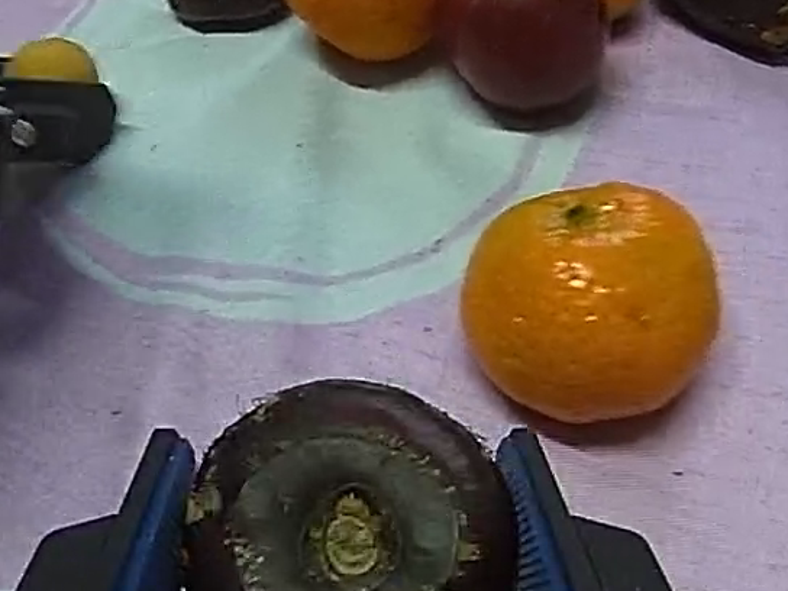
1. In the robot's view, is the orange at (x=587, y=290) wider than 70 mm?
No
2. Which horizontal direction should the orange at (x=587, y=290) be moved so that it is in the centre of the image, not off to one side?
Left
